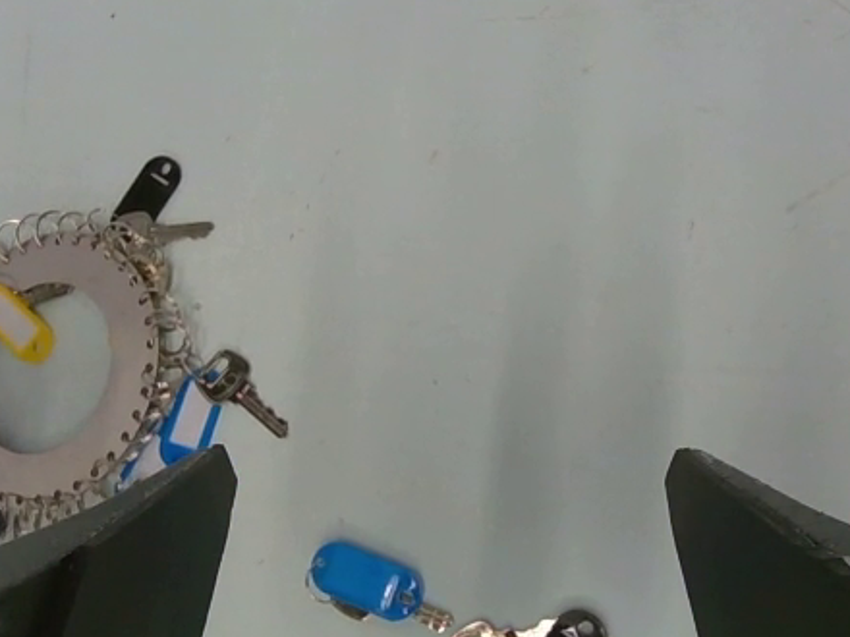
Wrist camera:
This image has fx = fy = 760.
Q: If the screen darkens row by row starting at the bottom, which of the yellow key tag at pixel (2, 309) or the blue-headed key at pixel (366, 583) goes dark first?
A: the blue-headed key
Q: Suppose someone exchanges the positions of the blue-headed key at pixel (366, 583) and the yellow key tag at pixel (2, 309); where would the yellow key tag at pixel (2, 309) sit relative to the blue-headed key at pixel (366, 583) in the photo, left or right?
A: right
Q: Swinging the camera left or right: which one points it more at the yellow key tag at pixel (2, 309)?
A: left
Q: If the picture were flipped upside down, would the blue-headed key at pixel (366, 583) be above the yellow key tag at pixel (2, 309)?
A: yes
